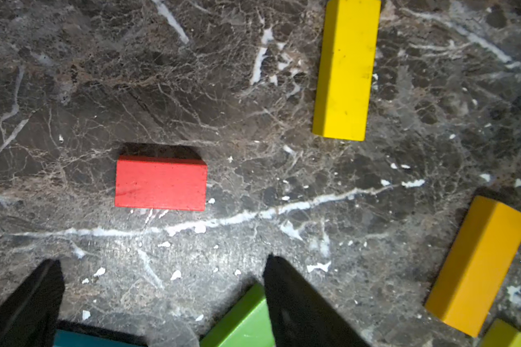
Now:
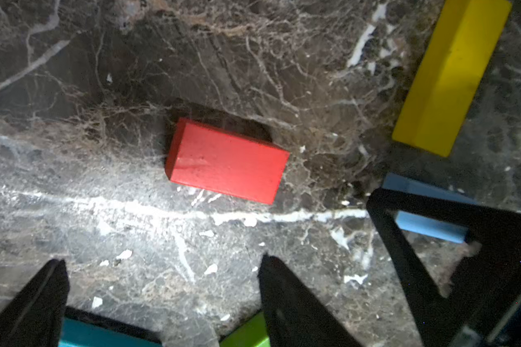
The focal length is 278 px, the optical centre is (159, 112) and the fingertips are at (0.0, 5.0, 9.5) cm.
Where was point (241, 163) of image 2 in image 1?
[168, 182]
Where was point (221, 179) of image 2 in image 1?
[155, 198]
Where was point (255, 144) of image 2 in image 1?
[176, 165]
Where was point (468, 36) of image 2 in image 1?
[346, 36]
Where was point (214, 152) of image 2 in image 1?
[144, 177]
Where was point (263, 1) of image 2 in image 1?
[164, 54]
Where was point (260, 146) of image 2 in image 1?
[180, 165]
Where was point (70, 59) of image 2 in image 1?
[31, 131]
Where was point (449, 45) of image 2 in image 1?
[332, 47]
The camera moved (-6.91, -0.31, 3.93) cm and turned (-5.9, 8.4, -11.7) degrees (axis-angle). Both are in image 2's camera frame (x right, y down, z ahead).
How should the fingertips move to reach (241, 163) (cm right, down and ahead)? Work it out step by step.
Match in image 1: (168, 182)
Lens distortion: small
Corrected for the turn = (168, 182) rotated by (5.9, -8.4, 11.7) degrees = (116, 149)
Parallax in x = 116 − 241 = -125 px
Pixels from centre = 116 − 159 = -43 px
Depth = (focal length × move right − pixels from centre × move ahead) ÷ parallax = (278 × (-6.91) − (-43) × 3.93) ÷ (-125) = (-1920.98 − (-168.99)) ÷ (-125) = -1751.99 ÷ (-125) = 14.0 cm
Right of the camera ≈ 4.1 cm
Down from the camera ≈ 2.4 cm
Offset = (right, down, depth) − fingertips = (4.1, 2.4, 14.0) − (0.0, 5.0, 9.5) = (4.1, -2.6, 4.5) cm
Between the fingers? no
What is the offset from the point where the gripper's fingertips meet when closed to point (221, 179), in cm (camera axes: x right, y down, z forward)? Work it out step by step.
Match in image 1: (155, 198)
Lens distortion: small
Corrected for the turn = (155, 198) rotated by (5.9, -8.4, 11.7) degrees = (100, 162)
Parallax in x = 100 − 221 = -121 px
Pixels from centre = 100 − 159 = -59 px
Depth = (focal length × move right − pixels from centre × move ahead) ÷ parallax = (278 × (-6.91) − (-59) × 3.93) ÷ (-121) = (-1920.98 − (-231.87)) ÷ (-121) = -1689.11 ÷ (-121) = 14.0 cm
Right of the camera ≈ 3.1 cm
Down from the camera ≈ 3.2 cm
Offset = (right, down, depth) − fingertips = (3.1, 3.2, 14.0) − (0.0, 5.0, 9.5) = (3.1, -1.8, 4.5) cm
Between the fingers? no
